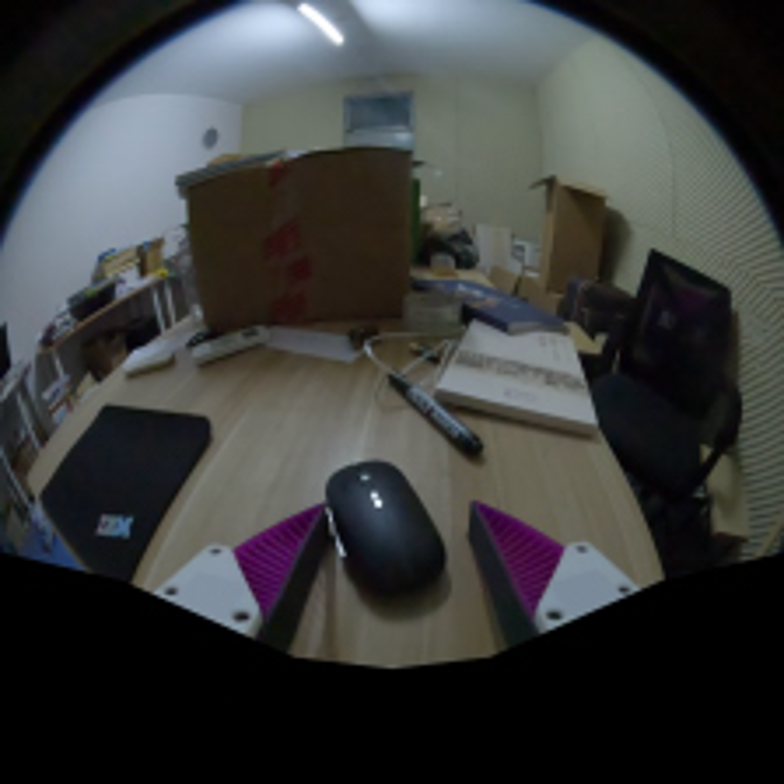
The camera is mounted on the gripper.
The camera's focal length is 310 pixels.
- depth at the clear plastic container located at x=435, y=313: 0.444 m
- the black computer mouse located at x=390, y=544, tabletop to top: 0.043 m
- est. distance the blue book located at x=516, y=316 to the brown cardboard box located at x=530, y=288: 1.881 m
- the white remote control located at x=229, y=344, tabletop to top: 0.018 m
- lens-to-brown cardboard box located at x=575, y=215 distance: 1.409 m
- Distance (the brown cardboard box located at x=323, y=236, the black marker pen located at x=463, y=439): 0.388 m
